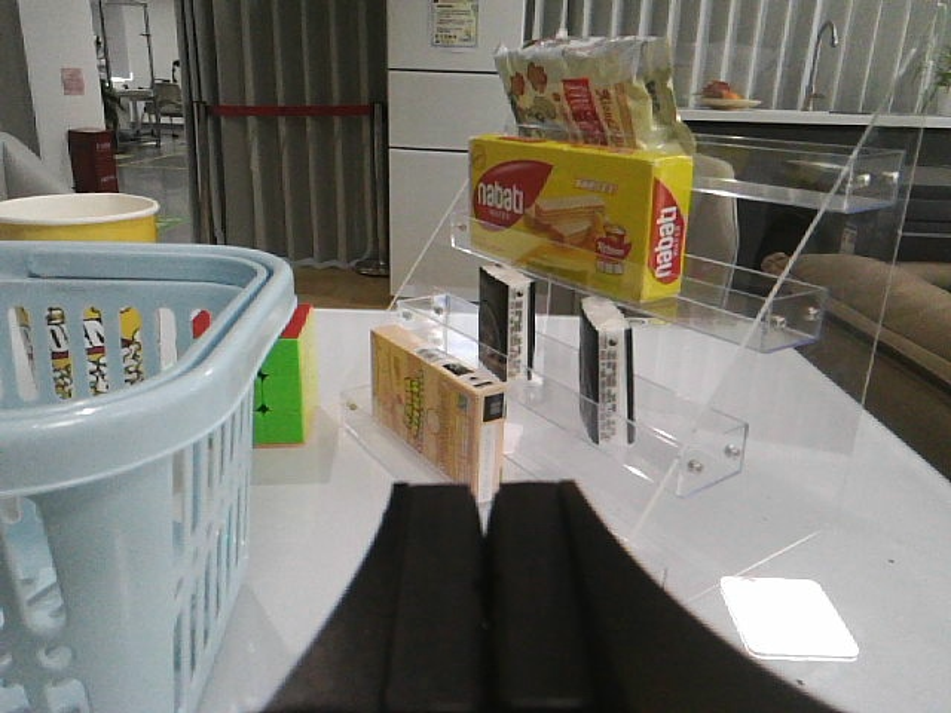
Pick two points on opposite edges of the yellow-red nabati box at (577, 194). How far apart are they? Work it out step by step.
Actual size ~ 9.3 cm
Edge pixels: (569, 279), (583, 145)
Size in pixels = sqrt((583 - 569)**2 + (279 - 145)**2) = 135 px
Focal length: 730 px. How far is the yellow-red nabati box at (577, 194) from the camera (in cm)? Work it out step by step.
Distance from the camera = focal length * actual size / size in pixels = 730 * 9.3 / 135 = 50.3 cm
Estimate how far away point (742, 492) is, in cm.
53.8
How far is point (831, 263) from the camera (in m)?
0.41
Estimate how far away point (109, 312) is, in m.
0.40
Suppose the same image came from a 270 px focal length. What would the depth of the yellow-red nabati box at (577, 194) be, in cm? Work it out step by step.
Distance from the camera = focal length * actual size / size in pixels = 270 * 9.3 / 135 = 18.6 cm
